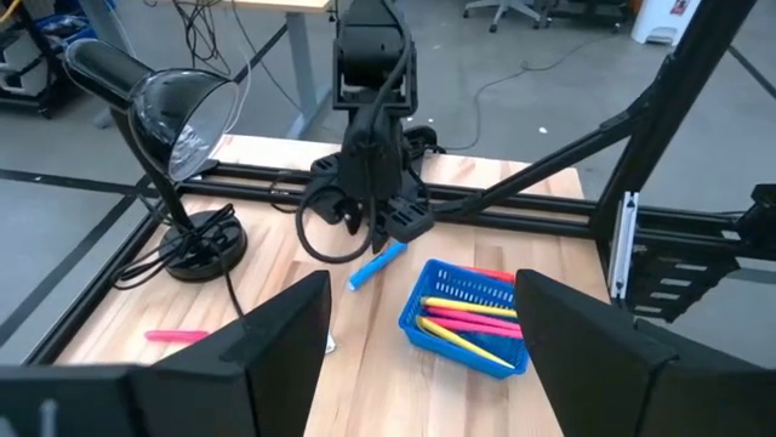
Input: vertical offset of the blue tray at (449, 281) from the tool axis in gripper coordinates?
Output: Down by 205 millimetres.
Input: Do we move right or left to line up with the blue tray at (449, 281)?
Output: Right.
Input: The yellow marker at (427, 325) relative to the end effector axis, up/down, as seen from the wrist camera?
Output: Down by 244 millimetres.
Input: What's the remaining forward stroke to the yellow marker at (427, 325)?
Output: 335 millimetres.
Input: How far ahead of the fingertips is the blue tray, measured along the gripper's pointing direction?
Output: 384 millimetres.
